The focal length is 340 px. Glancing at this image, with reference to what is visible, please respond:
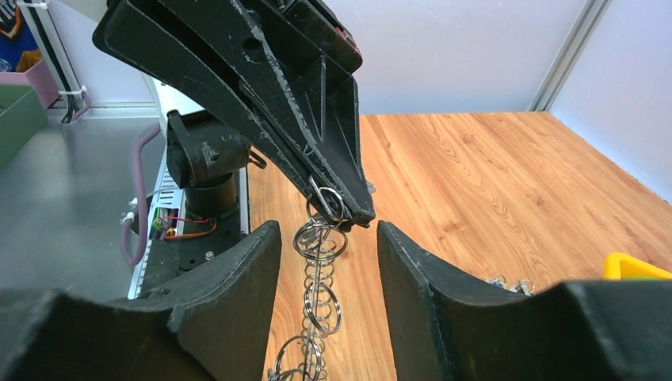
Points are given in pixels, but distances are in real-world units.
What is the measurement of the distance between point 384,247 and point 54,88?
71.0cm

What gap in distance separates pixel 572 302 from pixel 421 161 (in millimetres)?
588

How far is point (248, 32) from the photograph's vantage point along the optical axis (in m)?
0.12

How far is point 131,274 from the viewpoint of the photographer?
1.250ft

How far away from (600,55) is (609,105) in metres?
0.11

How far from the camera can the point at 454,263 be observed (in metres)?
0.44

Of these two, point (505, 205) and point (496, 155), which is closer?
point (505, 205)

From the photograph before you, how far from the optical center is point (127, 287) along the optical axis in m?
0.37

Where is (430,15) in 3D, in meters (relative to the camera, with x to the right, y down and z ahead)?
(0.189, -0.333, 0.650)

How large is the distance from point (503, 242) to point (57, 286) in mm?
548

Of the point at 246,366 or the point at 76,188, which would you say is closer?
the point at 246,366

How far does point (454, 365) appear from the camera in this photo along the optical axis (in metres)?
0.07

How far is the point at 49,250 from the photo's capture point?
39.1cm

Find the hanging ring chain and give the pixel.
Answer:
[319, 278]

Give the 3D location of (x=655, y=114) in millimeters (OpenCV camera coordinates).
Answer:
(587, -134, 612)

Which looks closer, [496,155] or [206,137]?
[206,137]

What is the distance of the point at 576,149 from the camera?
68.9 cm

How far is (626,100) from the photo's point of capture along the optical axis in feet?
2.15
